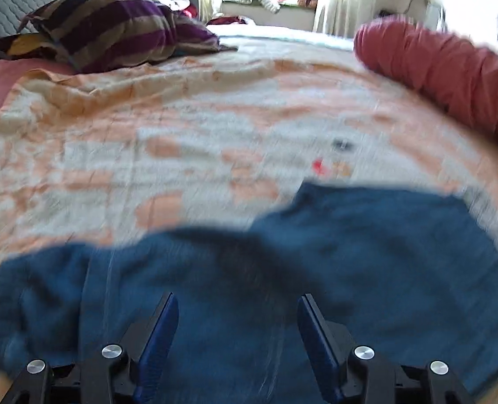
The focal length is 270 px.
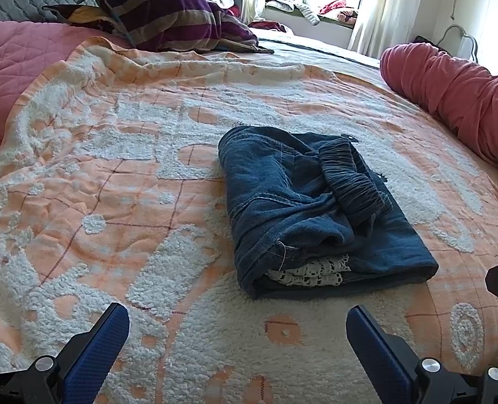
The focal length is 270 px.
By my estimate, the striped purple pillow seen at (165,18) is 55.0 centimeters from the camera.
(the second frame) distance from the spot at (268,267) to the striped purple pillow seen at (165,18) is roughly 68.3 centimeters
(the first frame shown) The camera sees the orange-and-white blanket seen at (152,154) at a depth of 31.0 centimeters.
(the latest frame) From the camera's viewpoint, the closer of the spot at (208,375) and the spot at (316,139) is the spot at (208,375).
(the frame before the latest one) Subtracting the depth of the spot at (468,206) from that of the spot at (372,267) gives -7.0 centimeters.
